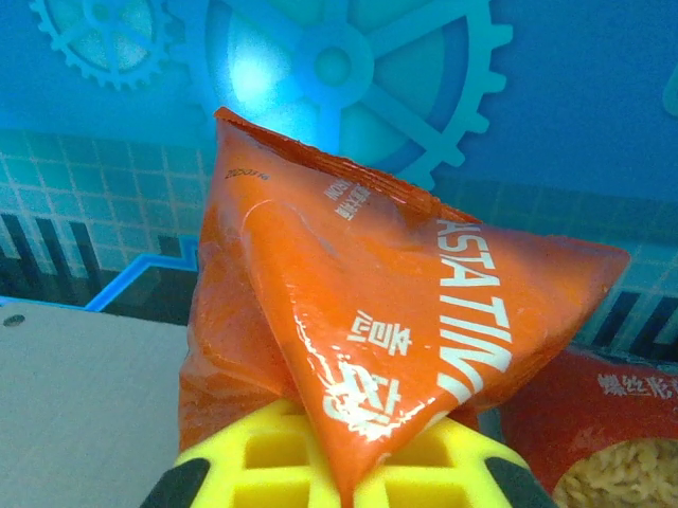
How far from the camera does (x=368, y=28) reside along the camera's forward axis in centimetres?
33.6

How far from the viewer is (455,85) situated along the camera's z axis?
353mm

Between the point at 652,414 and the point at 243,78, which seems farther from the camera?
the point at 243,78

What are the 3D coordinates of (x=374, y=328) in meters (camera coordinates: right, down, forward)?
(0.006, 0.012, 0.072)

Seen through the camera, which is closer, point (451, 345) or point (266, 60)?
point (451, 345)

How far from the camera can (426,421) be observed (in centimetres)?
6.2

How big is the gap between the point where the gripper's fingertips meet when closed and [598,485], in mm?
148

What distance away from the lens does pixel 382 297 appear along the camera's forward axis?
0.08m

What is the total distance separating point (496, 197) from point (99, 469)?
0.38 m

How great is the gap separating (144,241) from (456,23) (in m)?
0.40

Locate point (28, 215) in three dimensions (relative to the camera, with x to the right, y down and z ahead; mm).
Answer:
(-371, -51, 487)

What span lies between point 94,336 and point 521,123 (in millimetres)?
377

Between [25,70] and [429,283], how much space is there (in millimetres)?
477

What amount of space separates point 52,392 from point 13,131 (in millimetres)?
332

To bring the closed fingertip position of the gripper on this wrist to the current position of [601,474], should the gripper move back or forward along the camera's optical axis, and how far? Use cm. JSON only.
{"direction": "forward", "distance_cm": 8.2}

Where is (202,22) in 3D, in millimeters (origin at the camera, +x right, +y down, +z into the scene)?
(-117, -200, 348)

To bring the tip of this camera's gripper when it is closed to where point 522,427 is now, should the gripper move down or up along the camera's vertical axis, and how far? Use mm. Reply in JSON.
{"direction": "down", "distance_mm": 50}

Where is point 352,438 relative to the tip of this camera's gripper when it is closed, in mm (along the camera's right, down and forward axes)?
(0, -9, -35)

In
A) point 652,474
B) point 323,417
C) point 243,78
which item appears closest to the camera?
point 323,417

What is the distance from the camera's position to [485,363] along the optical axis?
0.07 meters

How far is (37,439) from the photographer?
21.5cm

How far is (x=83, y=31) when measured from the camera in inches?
14.29

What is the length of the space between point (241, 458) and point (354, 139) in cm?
35.7

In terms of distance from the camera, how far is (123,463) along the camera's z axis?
0.680 feet

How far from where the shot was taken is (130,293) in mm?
535

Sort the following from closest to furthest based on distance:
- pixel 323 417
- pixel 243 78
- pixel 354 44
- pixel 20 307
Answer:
1. pixel 323 417
2. pixel 20 307
3. pixel 354 44
4. pixel 243 78

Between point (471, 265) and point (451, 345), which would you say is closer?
point (451, 345)
